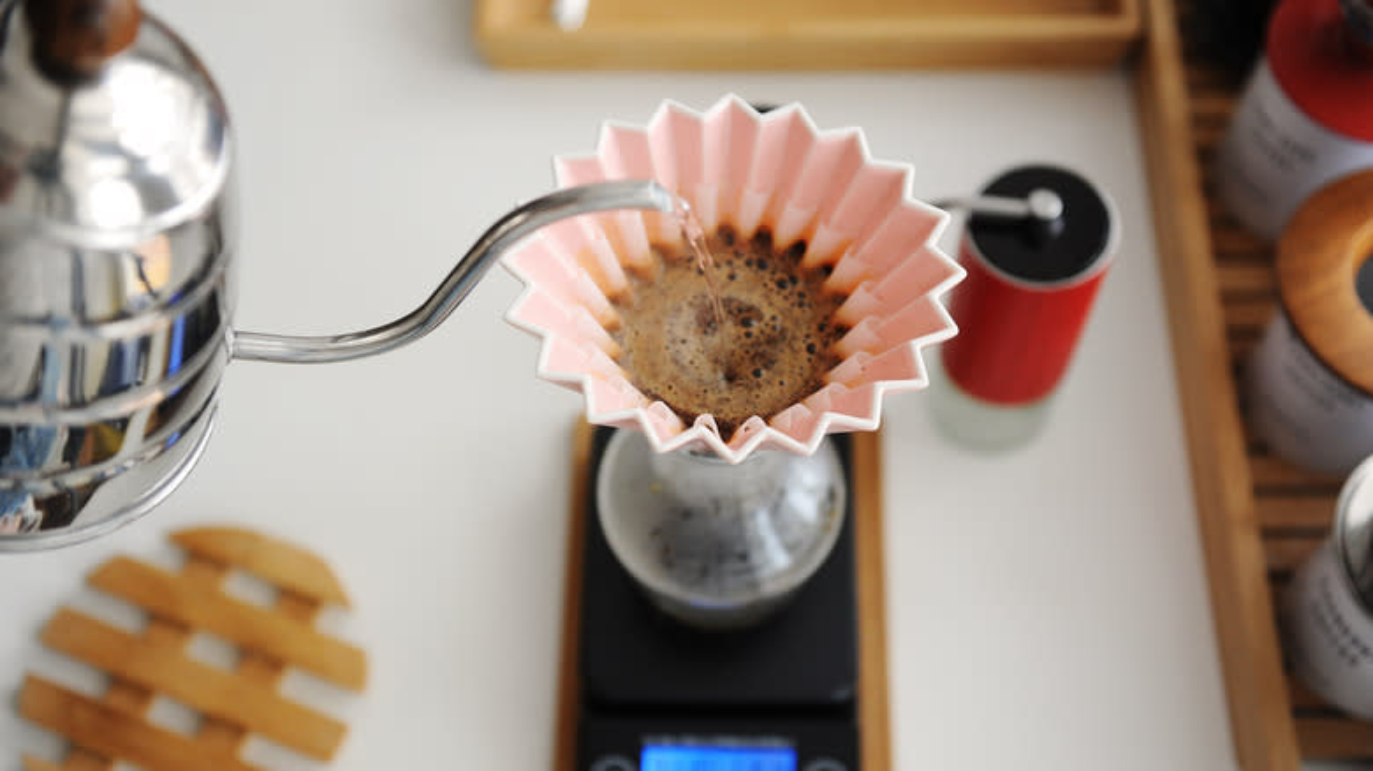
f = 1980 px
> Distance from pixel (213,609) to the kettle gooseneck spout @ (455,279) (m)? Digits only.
0.267
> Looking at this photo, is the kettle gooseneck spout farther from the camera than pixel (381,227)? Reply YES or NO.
NO.
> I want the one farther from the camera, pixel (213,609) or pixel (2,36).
pixel (213,609)
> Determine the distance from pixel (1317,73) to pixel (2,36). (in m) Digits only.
0.497
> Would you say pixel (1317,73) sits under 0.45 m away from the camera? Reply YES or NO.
NO.
